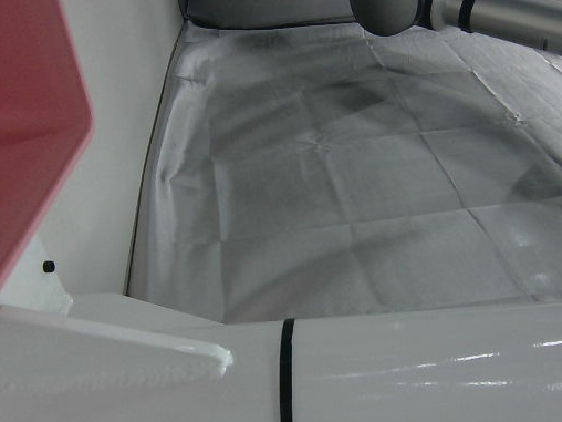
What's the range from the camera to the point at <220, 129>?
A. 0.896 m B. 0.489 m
A. 0.896 m

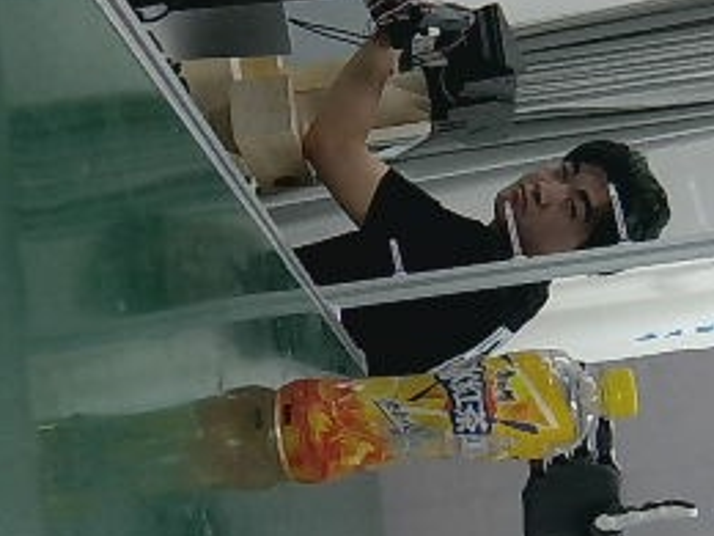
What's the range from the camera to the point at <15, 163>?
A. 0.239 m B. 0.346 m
B. 0.346 m

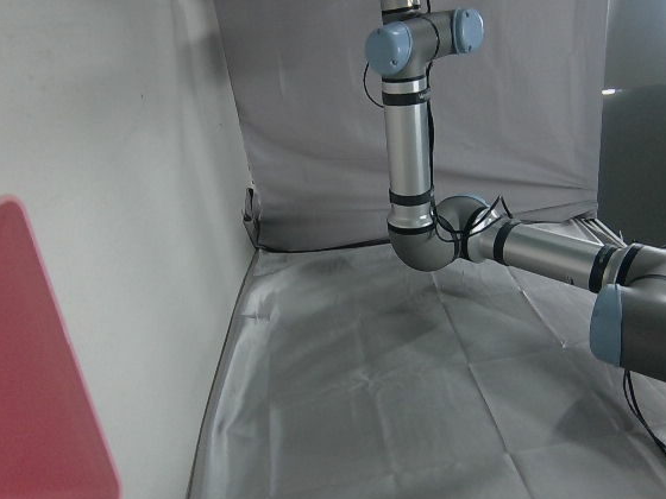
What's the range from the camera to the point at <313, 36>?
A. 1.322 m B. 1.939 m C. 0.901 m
A. 1.322 m

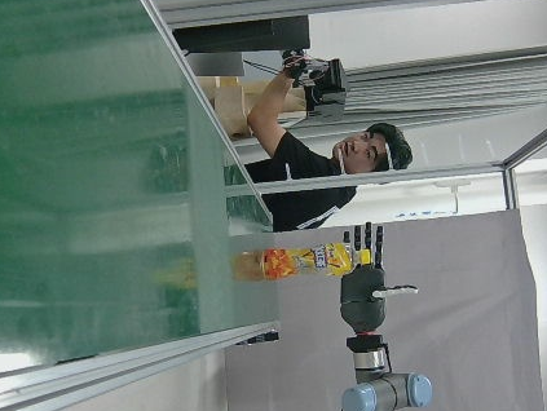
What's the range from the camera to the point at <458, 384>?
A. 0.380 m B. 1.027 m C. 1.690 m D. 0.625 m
C. 1.690 m

